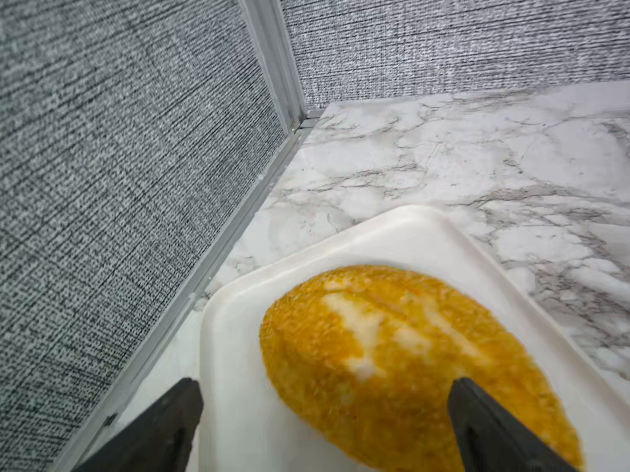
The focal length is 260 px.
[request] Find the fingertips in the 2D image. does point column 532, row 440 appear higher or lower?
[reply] lower
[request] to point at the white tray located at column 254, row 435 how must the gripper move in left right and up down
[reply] 4.0 centimeters left / 8.5 centimeters down
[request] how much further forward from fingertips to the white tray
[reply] approx. 3.2 centimeters
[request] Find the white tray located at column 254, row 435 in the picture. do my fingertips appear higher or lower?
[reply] higher
